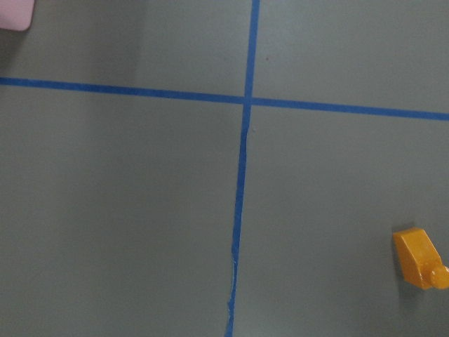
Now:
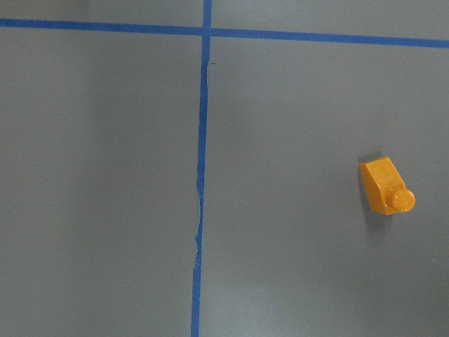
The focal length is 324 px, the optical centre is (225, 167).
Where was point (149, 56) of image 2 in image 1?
[191, 122]
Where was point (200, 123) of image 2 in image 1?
[238, 188]
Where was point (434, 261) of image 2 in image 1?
out of view
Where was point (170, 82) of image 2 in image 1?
[210, 147]
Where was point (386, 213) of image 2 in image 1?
[422, 286]
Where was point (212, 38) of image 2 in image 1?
[252, 107]
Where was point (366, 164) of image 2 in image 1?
[401, 235]
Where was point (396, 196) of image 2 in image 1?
[433, 272]
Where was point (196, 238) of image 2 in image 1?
[228, 303]
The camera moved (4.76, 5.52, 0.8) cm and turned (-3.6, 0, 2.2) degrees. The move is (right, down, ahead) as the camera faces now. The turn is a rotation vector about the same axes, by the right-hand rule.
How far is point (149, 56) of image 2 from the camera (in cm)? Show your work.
In image 1: (191, 122)
Lens distortion: small
With the camera's turn undone = (191, 122) rotated by (3.6, 0, -2.2) degrees = (189, 102)
Parallax in y = 102 − 56 = 46 px
Pixels from centre = 102 − 167 = -65 px
Depth = (focal length × move down − pixels from centre × move ahead) / parallax = (324 × 5.52 − (-65) × 0.8) / 46 = (1788.48 − (-52)) / 46 = 1840.48 / 46 = 40.0 cm
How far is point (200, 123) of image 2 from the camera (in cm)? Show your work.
In image 1: (238, 188)
Lens distortion: small
With the camera's turn undone = (238, 188) rotated by (3.6, 0, -2.2) degrees = (238, 167)
Parallax in y = 167 − 123 = 44 px
Pixels from centre = 167 − 167 = 0 px
Depth = (focal length × move down − pixels from centre × move ahead) / parallax = (324 × 5.52 − 0 × 0.8) / 44 = (1788.48 − 0) / 44 = 1788.48 / 44 = 40.6 cm
